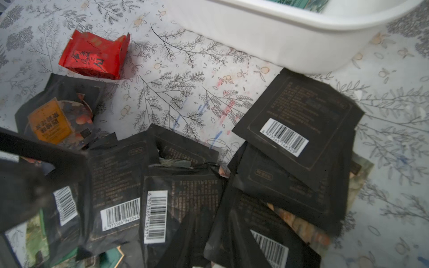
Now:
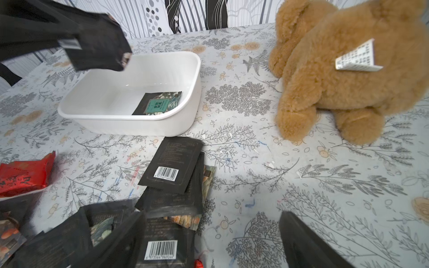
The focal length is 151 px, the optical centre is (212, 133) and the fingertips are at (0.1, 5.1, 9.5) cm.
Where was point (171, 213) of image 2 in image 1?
[281, 204]
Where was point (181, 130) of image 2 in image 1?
[322, 69]
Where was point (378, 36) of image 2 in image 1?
out of view
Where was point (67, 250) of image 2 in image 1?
[135, 177]
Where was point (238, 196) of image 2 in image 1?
[407, 235]
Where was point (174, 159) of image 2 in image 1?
[302, 118]
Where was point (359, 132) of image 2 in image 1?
out of view
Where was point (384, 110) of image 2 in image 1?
out of view
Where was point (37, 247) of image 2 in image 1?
[102, 158]
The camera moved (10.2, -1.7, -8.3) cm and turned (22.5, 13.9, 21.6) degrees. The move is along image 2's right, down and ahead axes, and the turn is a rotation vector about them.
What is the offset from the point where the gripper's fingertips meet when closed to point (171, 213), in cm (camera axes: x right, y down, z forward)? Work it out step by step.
Match in image 1: (281, 204)
Lens distortion: small
Corrected for the turn = (281, 204) rotated by (-22.5, -13.9, -21.6) degrees = (288, 249)
Shift in x = 288 - 171 = 117 px
Pixels from centre = 288 - 212 = 76 px
Depth = (focal length * move right - pixels from centre * move ahead) / shift = (151 * 10.2 - 76 * (-8.3)) / 117 = (1540.2 - (-630.8)) / 117 = 2171 / 117 = 18.6 cm
Right of the camera ~ -5.0 cm
Down from the camera ~ 9.1 cm
From the fingertips = (right, down, depth) - fingertips = (-5.0, 9.1, 18.6) - (0.1, 5.1, 9.5) = (-5.1, 4.0, 9.1) cm
Between the fingers? no
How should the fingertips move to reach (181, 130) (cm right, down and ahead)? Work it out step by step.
Match in image 1: (322, 69)
Lens distortion: small
Corrected for the turn = (322, 69) rotated by (-22.5, -13.9, -21.6) degrees = (252, 112)
Shift in x = 252 - 181 = 71 px
Pixels from centre = 252 - 212 = 40 px
Depth = (focal length * move right - pixels from centre * move ahead) / shift = (151 * 10.2 - 40 * (-8.3)) / 71 = (1540.2 - (-332)) / 71 = 1872.2 / 71 = 26.4 cm
Right of the camera = (x - centre x) * depth / focal length = (181 - 212) * 26.4 / 151 = -5.4 cm
Down from the camera = (y - centre y) * depth / focal length = (130 - 133) * 26.4 / 151 = -0.5 cm
From the fingertips = (right, down, depth) - fingertips = (-5.4, -0.5, 26.4) - (0.1, 5.1, 9.5) = (-5.5, -5.6, 16.9) cm
Between the fingers? no
